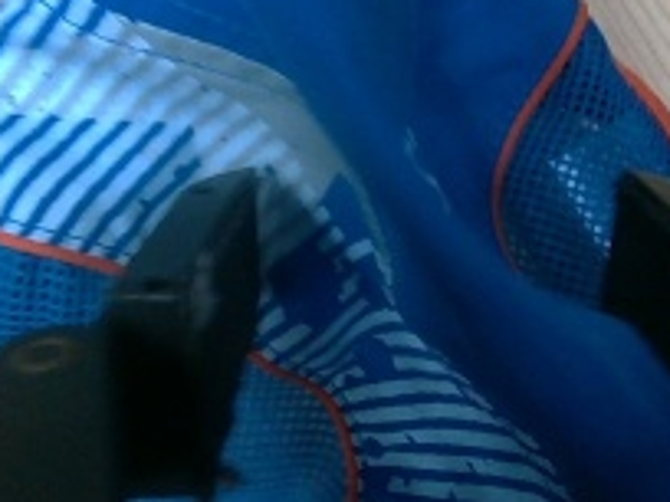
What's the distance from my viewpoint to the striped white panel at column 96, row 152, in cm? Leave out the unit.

8.7

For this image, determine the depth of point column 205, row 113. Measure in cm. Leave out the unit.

8.4

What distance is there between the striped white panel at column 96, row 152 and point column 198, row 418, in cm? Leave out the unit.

3.5

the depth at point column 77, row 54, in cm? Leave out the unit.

8.1

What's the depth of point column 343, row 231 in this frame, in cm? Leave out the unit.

8.8

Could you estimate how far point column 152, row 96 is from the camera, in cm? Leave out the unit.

8.3

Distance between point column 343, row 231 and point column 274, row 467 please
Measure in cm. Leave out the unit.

3.4

